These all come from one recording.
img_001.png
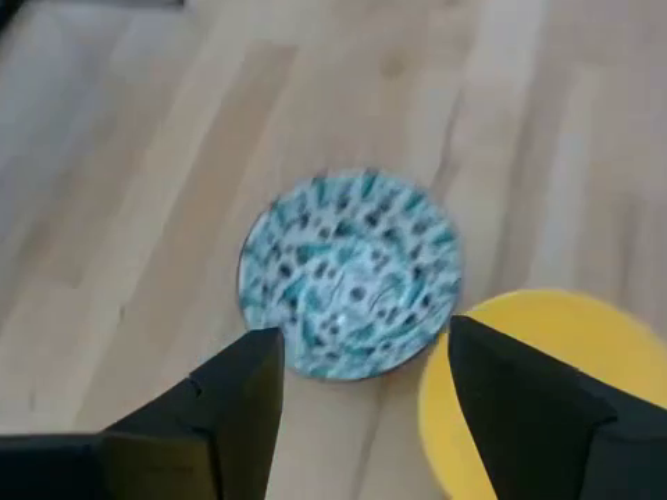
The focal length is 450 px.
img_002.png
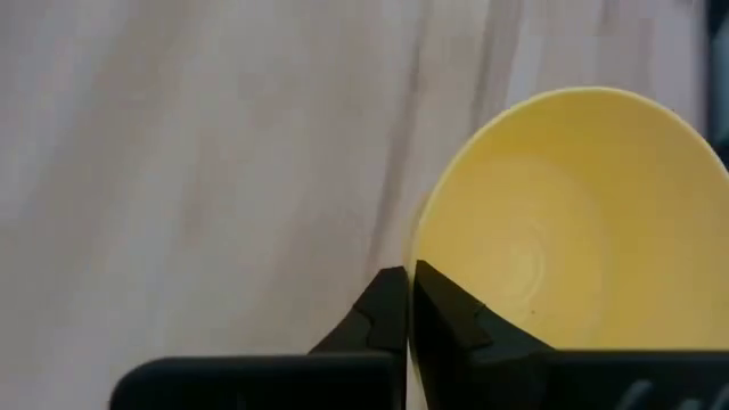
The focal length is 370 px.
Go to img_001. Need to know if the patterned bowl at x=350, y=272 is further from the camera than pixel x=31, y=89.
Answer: no
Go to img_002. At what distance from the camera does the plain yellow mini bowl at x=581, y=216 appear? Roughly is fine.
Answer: 15 cm
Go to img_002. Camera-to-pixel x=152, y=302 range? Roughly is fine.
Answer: 19 cm
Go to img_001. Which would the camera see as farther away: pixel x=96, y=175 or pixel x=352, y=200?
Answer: pixel x=96, y=175
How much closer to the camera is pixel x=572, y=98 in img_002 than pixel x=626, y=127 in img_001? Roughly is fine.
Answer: 19 cm
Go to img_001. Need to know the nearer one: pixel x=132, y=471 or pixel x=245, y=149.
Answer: pixel x=132, y=471
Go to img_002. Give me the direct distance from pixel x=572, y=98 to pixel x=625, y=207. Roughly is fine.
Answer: 5 cm
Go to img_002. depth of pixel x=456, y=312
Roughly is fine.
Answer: 7 cm
